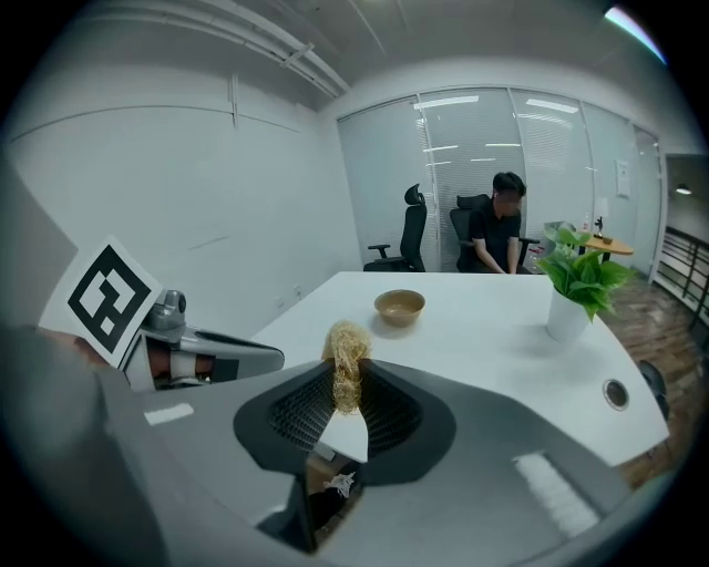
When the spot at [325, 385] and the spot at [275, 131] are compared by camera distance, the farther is the spot at [275, 131].
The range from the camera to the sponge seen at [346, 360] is 0.1 m.
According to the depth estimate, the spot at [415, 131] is 1.5 m from the camera.
